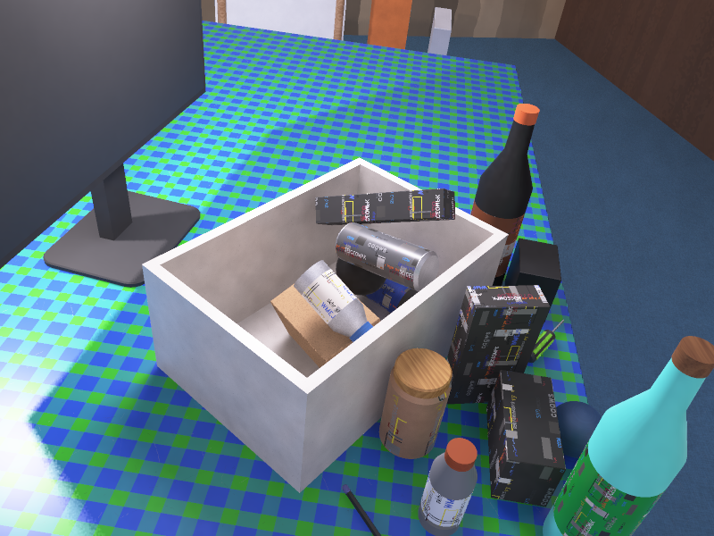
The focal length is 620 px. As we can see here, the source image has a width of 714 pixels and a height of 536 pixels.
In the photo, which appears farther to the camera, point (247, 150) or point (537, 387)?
point (247, 150)

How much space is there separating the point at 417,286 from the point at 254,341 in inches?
8.76

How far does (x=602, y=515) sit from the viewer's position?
23.19 inches

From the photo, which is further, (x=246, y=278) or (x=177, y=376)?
(x=246, y=278)

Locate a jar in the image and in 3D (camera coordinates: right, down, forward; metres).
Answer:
[415, 403], at (0.063, 0.145, 0.672)

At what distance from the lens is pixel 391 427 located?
716 millimetres

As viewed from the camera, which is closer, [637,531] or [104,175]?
[104,175]

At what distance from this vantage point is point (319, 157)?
127.4cm

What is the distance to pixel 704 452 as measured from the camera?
1766 millimetres

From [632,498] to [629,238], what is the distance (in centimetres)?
222.3

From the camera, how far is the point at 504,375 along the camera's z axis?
2.488 feet

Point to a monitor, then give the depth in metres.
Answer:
[90,123], 0.837 metres

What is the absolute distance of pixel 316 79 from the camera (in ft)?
5.174

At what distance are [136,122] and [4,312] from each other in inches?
13.06

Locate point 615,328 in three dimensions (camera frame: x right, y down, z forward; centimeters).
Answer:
(88.4, 20.6, 213.8)

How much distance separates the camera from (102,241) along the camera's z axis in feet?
3.218

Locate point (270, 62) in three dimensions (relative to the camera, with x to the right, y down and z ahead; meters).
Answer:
(-0.225, -0.535, 1.632)

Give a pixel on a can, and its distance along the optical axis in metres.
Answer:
(387, 255), 0.770 metres

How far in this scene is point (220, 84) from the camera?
1499mm

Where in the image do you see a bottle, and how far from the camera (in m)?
(449, 488), 0.616 m

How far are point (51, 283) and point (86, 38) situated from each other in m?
0.351
